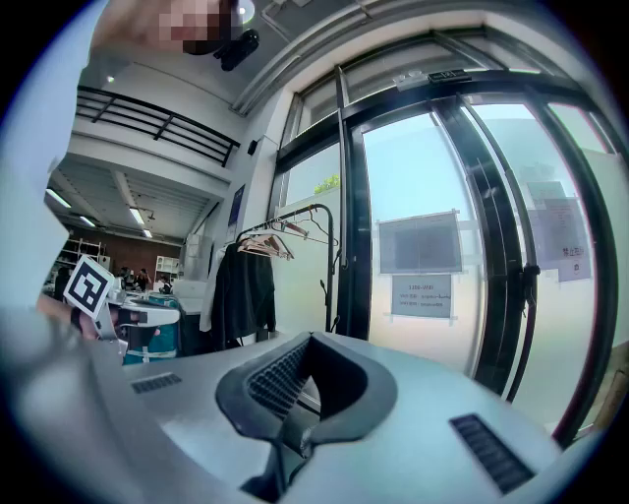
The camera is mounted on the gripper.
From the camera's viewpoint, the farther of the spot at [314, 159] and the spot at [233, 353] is the spot at [314, 159].
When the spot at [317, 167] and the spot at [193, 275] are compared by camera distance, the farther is the spot at [193, 275].
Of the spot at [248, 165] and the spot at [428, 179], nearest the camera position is the spot at [428, 179].
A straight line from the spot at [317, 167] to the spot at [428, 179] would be 0.98 meters long.
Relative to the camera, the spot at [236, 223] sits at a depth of 1.36 meters.
